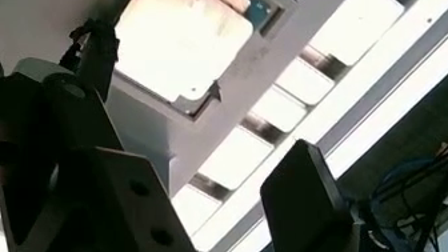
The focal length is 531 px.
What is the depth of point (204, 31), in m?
0.189
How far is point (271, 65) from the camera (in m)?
0.214
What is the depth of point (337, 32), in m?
0.213
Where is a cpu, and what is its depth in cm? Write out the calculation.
Location: (179, 31)
Edges: (127, 6), (223, 73)
Apparent span = √((223 - 127)² + (73 - 6)²) = 117 px
True span ≈ 4.3 cm
Depth = focal length × true span / apparent span = 531 × 4.3 / 117 = 19.5 cm
